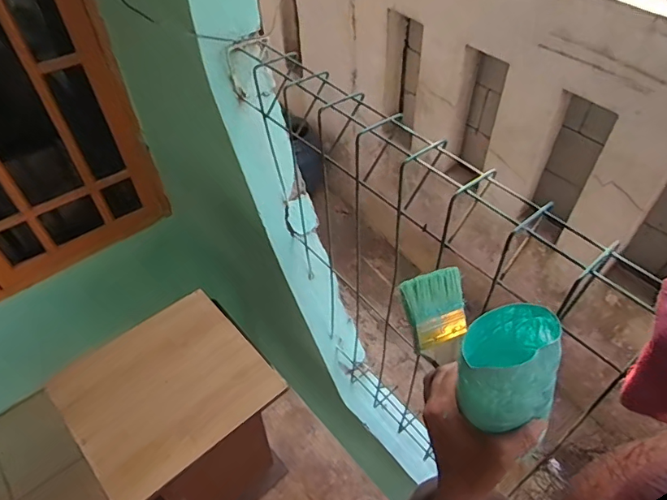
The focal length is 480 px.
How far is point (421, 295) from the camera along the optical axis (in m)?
0.491

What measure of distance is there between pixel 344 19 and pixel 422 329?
2.137m

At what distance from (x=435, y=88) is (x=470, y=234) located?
0.740 m

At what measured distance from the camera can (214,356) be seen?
944 millimetres

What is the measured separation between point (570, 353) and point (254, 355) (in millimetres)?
1900

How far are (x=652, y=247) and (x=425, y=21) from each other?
1.296 metres

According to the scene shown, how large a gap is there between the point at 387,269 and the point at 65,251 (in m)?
1.640

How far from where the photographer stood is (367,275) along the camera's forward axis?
110.32 inches

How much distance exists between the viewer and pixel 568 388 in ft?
7.591

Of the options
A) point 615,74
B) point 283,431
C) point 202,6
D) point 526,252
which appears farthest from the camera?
point 526,252

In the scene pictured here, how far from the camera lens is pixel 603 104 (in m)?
1.526

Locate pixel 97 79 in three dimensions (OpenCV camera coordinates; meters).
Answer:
(-0.781, -0.569, 1.633)

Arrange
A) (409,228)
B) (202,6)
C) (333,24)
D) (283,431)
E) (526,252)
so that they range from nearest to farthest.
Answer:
(202,6), (283,431), (526,252), (333,24), (409,228)

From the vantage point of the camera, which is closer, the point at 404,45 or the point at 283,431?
the point at 283,431

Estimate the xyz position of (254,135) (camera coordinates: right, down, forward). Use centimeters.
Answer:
(-18.4, -27.0, 113.0)

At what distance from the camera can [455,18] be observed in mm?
1775

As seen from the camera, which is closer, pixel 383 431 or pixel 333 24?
pixel 383 431

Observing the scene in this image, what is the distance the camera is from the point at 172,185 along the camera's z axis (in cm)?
200.8

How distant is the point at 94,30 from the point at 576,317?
2188 mm

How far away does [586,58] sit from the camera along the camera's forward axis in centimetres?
149.6

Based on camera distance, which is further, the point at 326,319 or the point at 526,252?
the point at 526,252

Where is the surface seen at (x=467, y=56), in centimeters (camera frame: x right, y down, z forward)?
(52.5, -75.6, 182.6)

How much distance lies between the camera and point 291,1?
103.12 inches
